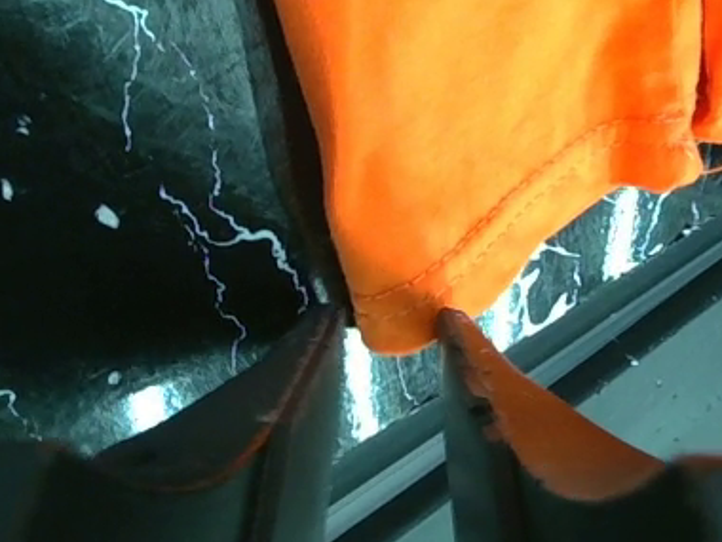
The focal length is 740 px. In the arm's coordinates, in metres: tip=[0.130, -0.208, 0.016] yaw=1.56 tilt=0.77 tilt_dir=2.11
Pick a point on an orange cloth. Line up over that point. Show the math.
Orange cloth: at (508, 6)
Going straight down, the gripper lands at: (384, 327)
Gap right in the picture ≈ 0.030 m
Gap up in the picture ≈ 0.059 m
Picture right, in the arm's axes = (cos(yaw), sin(yaw)) = (cos(1.56), sin(1.56)) = (0.011, 1.000)
Picture up, in the arm's axes = (-sin(yaw), cos(yaw)) = (-1.000, 0.011)
Move = gap right × picture right + gap up × picture up = 0.030 × (0.011, 1.000) + 0.059 × (-1.000, 0.011) = (-0.059, 0.031) m
New position = tip + move = (0.130, -0.208) + (-0.059, 0.031) = (0.071, -0.177) m
Distance to move = √((-0.059)² + 0.031²) = 0.067 m
Lined up to begin with (within 0.02 m)? 0.067 ≥ 0.02, so no
